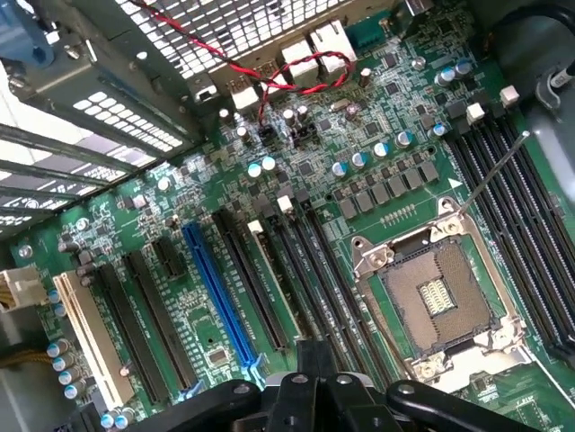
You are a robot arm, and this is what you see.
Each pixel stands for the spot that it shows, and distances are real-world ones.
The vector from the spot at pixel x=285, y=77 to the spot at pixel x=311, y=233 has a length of 9.1 cm.
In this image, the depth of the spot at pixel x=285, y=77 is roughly 19.9 cm.
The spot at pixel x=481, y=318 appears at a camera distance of 20.5 cm.
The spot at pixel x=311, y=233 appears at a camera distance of 21.4 cm.
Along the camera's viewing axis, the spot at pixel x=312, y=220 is 20.8 cm out.
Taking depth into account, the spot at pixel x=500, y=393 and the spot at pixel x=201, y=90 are 24.5 cm apart.
